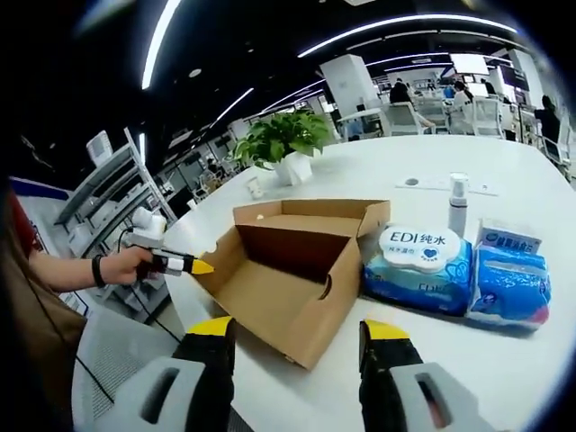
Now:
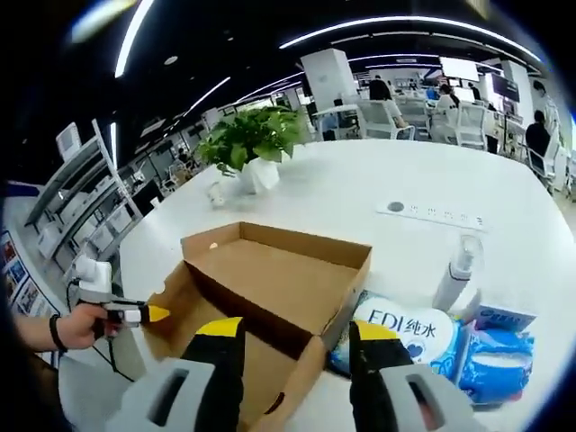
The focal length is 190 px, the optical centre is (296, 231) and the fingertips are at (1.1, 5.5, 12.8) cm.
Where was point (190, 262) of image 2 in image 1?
[242, 224]
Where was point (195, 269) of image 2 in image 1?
[248, 228]
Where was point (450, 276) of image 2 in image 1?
[451, 206]
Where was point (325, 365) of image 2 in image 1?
[359, 290]
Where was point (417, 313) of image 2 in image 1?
[429, 231]
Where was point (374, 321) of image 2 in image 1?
[395, 238]
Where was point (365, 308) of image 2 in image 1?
[388, 231]
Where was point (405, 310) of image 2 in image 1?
[419, 230]
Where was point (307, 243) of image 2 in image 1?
[338, 207]
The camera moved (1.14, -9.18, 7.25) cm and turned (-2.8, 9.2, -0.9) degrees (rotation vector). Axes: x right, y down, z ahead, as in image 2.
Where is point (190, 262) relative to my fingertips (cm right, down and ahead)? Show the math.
In image 1: (242, 224)
Lens distortion: too large to triangulate
Depth by eye ≈ 29.3 cm
Right of the camera ≈ -18.7 cm
Down from the camera ≈ 5.4 cm
Offset = (right, down, depth) - fingertips = (-18.7, 5.4, 29.3) - (1.1, 5.5, 12.8) = (-19.8, -0.1, 16.5) cm
Would the fingertips close on that exact spot? no
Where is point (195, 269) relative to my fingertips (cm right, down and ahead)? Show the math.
In image 1: (248, 228)
Lens distortion: too large to triangulate
Depth by eye ≈ 28.7 cm
Right of the camera ≈ -17.2 cm
Down from the camera ≈ 6.5 cm
Offset = (right, down, depth) - fingertips = (-17.2, 6.5, 28.7) - (1.1, 5.5, 12.8) = (-18.3, 1.0, 15.9) cm
Would the fingertips close on that exact spot? no
